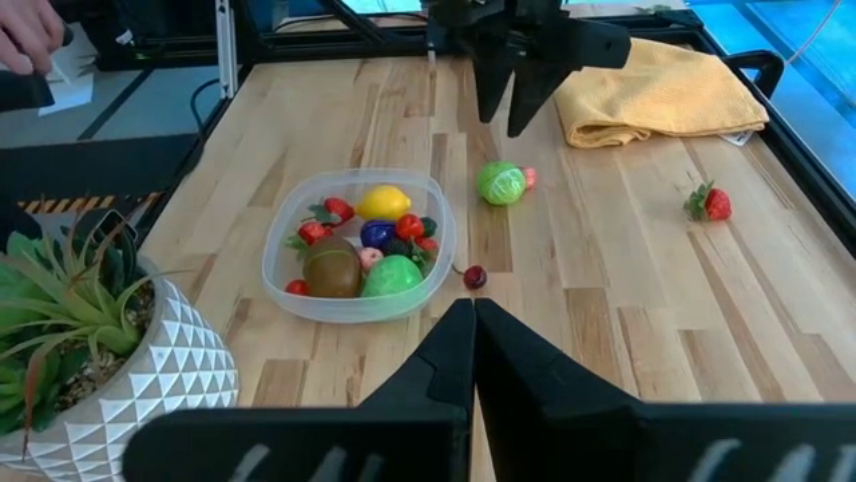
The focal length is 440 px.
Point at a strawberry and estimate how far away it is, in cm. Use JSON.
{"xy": [709, 202], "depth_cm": 42.9}
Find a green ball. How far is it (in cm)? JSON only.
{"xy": [500, 185], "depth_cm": 44.9}
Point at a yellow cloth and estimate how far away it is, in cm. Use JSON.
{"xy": [676, 94], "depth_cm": 53.7}
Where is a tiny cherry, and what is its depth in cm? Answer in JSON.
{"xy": [474, 275], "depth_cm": 40.1}
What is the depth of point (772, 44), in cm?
245.8
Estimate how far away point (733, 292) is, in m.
0.385
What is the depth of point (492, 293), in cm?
39.9
